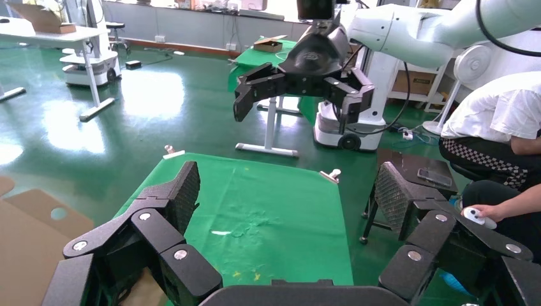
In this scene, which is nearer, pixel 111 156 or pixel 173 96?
pixel 111 156

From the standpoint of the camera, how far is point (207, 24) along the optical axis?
4.51 metres

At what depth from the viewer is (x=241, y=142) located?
7.774ft

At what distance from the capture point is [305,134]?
8.913 ft

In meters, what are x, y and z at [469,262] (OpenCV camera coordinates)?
(0.071, 0.038, 0.098)

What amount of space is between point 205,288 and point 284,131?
105.78 inches

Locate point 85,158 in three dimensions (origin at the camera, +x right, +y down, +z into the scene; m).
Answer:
(-1.365, 0.015, 2.022)

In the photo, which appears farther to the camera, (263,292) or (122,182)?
(122,182)

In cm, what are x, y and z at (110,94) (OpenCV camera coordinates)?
(-182.2, -70.7, 311.8)

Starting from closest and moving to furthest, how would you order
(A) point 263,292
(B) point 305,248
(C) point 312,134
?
(A) point 263,292, (B) point 305,248, (C) point 312,134

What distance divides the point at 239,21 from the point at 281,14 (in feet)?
2.24

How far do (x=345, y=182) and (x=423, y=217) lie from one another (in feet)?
6.77

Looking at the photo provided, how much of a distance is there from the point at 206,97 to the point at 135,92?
2.746 ft

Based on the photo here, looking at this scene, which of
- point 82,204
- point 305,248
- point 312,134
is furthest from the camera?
point 312,134

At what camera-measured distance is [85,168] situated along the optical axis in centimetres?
192.4

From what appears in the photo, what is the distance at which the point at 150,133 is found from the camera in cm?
240.0

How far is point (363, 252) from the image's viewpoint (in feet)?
5.08

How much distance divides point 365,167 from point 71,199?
2.09 m

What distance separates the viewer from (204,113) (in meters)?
2.81

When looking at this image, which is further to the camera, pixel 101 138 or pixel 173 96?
pixel 173 96

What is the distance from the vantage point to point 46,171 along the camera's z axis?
1.87 m

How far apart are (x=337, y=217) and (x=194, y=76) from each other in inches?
140.39

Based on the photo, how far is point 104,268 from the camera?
93 millimetres
